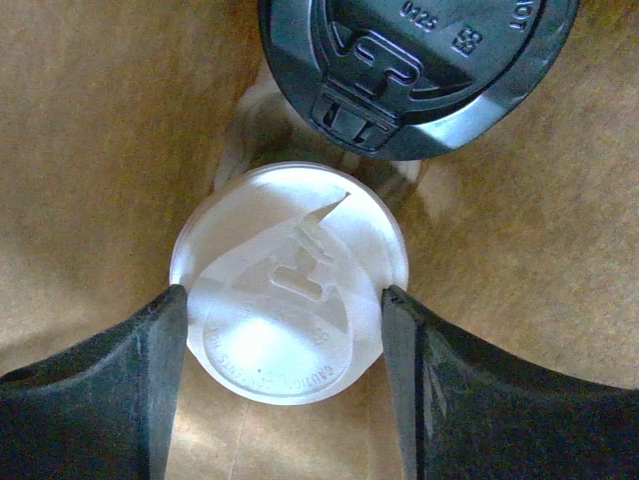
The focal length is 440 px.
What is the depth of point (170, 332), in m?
0.119
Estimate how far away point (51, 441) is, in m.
0.061
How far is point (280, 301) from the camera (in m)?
0.148
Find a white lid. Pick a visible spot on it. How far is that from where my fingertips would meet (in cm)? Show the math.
Where the fingertips would meet: pixel (284, 291), depth ≈ 15.0 cm
White lid: pixel (289, 254), depth ≈ 14.4 cm
Ahead = object depth - fingertip depth = 14.4 - 15.0 = -0.6 cm
Right of the fingertips ≈ 0.1 cm
Down from the fingertips ≈ -1.3 cm
Total distance = √(ahead² + right² + down²) = √((-0.6)² + 0.1² + (-1.3)²) = 1.4 cm
